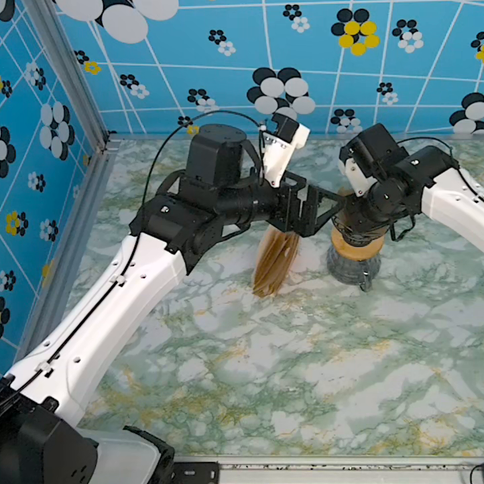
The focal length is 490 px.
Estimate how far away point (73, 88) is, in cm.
111.3
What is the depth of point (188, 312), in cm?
94.0
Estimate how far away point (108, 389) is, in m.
0.852
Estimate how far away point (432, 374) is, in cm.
86.4
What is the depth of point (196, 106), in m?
1.206
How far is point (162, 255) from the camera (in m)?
0.503
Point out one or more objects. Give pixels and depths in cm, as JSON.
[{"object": "clear glass carafe", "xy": [361, 273], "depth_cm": 89.9}, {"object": "round wooden dripper holder", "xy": [357, 253], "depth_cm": 90.4}]
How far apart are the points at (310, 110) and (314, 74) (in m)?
0.110
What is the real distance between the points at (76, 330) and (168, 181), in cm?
19.8
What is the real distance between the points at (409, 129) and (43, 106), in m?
0.848
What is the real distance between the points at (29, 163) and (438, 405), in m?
0.879
